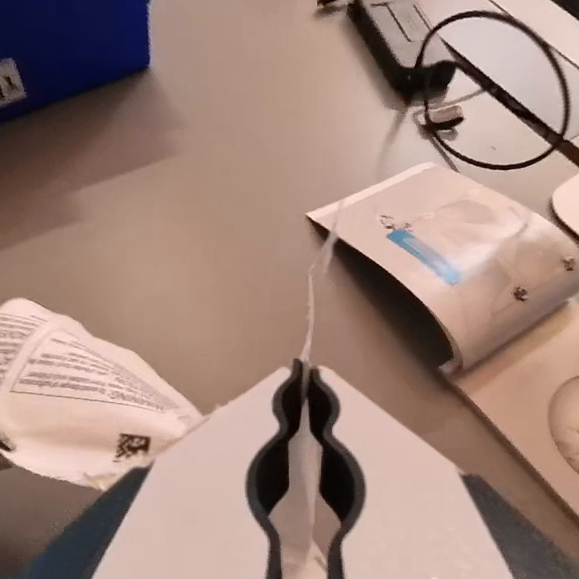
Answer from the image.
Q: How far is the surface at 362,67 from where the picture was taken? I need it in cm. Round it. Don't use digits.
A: Fifty-six centimetres.
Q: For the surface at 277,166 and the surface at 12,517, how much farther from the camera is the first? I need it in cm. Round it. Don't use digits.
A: Nineteen centimetres.
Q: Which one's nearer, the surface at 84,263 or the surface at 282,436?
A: The surface at 282,436.
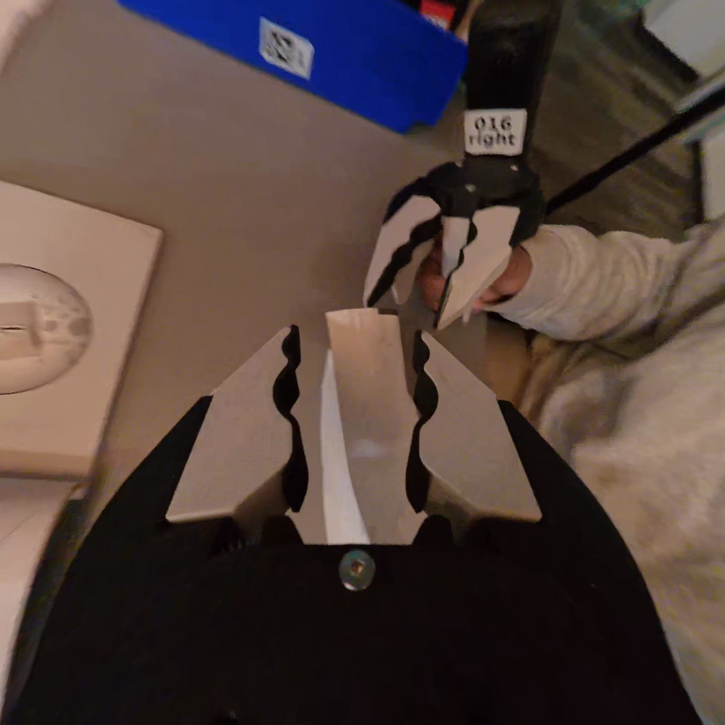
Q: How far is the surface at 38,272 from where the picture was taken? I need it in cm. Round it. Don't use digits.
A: Twenty centimetres.
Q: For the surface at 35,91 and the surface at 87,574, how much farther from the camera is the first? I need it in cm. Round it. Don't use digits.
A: Seventeen centimetres.
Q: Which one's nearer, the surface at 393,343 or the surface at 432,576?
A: The surface at 432,576.
